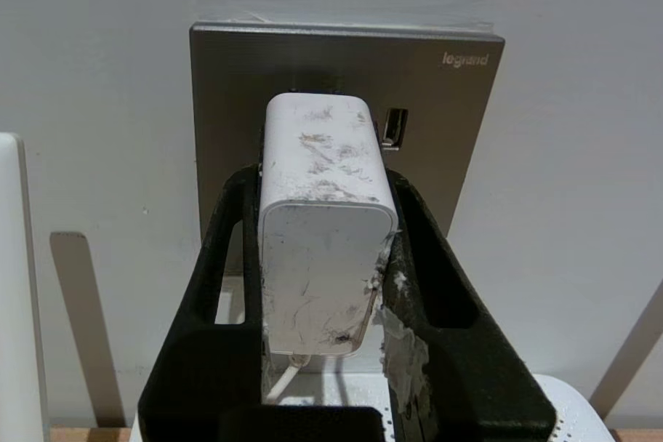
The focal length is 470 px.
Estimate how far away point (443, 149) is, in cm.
14.7
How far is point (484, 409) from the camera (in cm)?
6.7
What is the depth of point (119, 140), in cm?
15.0
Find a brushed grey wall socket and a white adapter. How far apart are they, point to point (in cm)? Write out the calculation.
Brushed grey wall socket: at (448, 118), depth ≈ 14.1 cm
White adapter: at (327, 226), depth ≈ 9.7 cm
Difference in the image plane ≈ 5.1 cm
Depth difference = 14.1 - 9.7 = 4.4 cm
Total distance = sqrt(difference in the image plane^2 + depth difference^2) = sqrt(5.1^2 + 4.4^2) = 6.7 cm
